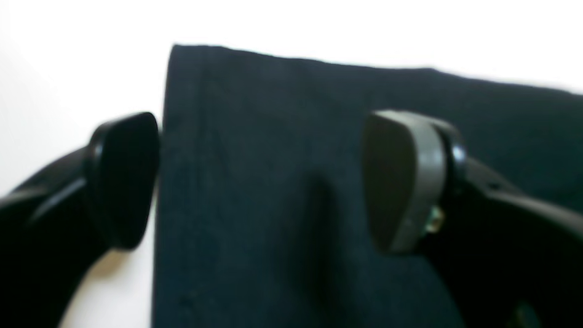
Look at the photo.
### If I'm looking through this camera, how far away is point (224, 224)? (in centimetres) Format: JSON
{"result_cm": 14.6}

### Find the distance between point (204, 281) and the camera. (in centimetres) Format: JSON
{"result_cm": 13.9}

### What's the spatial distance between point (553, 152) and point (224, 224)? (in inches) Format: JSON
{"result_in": 6.4}

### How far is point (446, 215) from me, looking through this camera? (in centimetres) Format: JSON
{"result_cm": 8.0}

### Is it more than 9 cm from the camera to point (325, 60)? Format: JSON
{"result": true}

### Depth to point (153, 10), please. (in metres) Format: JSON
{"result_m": 0.153}

